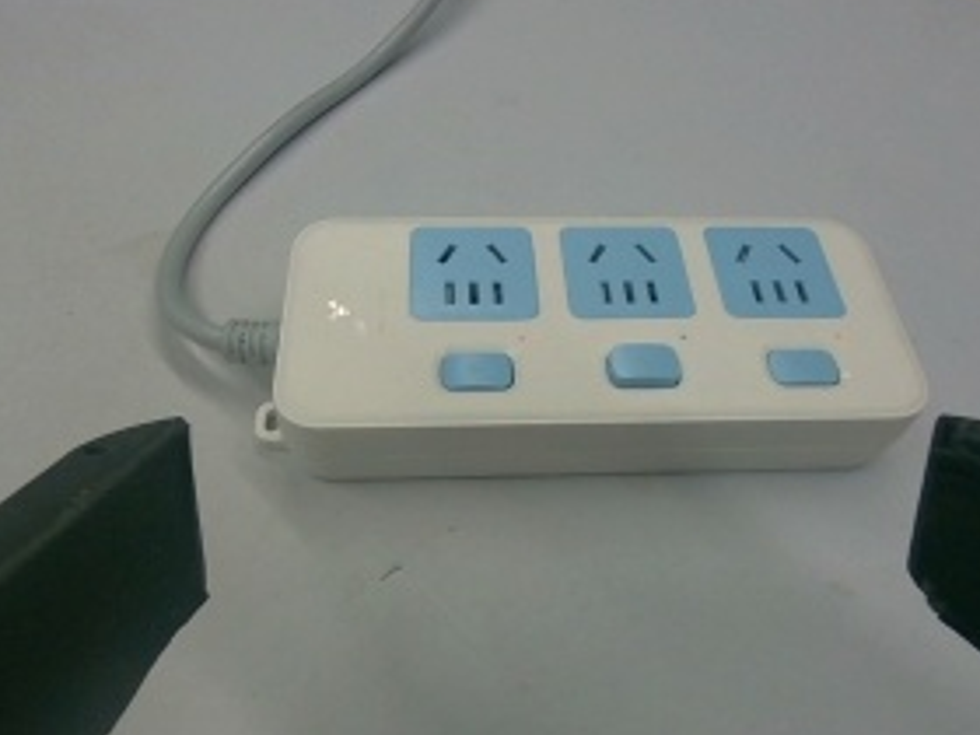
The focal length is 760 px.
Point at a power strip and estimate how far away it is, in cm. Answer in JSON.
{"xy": [509, 344], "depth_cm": 19.5}
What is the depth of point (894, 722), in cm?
17.5
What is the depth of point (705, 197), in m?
0.271
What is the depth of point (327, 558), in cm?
19.2
